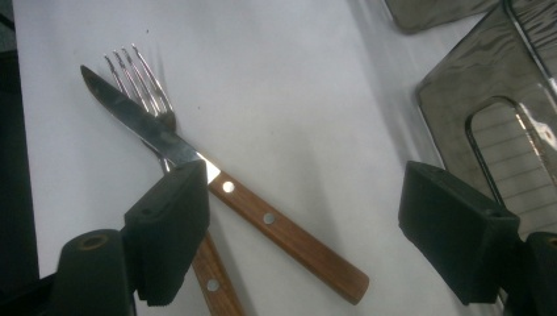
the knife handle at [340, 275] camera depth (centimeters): 15
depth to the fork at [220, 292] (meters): 0.14
